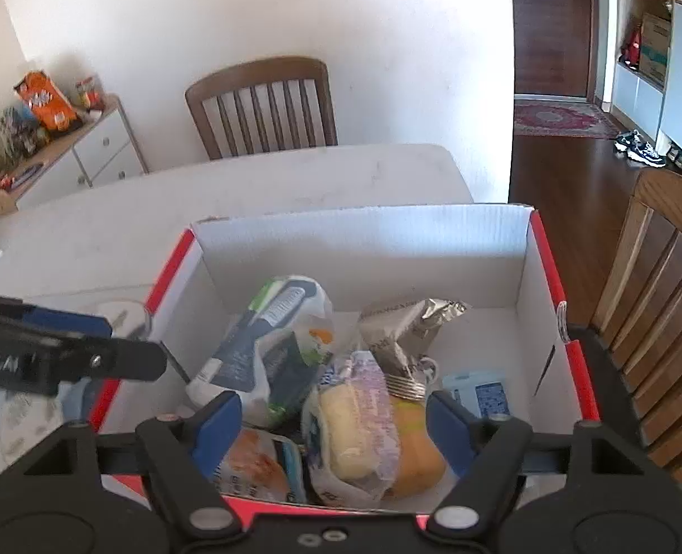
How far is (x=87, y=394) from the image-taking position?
35.2 cm

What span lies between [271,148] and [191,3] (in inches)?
21.72

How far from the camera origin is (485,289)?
0.337m

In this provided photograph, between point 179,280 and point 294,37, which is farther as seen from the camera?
point 294,37

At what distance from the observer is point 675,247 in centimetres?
45.8

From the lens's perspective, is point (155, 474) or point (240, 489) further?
point (240, 489)

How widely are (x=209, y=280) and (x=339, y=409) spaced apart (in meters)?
0.193

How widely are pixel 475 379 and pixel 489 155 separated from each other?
1.164m

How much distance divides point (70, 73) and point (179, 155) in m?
0.539

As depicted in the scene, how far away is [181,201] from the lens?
0.595 meters

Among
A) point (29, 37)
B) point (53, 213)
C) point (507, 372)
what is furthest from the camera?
point (29, 37)

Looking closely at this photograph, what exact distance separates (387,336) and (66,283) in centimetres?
47.8

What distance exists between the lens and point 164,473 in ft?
0.212

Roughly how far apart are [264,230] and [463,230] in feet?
0.506

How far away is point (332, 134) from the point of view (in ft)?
3.921

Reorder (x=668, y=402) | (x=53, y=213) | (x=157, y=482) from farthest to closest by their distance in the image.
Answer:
1. (x=53, y=213)
2. (x=668, y=402)
3. (x=157, y=482)

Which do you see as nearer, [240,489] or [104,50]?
[240,489]

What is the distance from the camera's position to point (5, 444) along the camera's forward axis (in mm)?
313

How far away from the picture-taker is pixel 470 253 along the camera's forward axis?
1.031 feet

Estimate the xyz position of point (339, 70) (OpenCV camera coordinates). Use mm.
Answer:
(-3, -617, 1134)

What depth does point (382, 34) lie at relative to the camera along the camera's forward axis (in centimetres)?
104.7

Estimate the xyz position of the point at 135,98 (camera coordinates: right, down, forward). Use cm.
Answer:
(-68.9, -61.6, 119.6)

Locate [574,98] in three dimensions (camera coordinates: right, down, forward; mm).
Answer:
(1692, -1323, 2482)
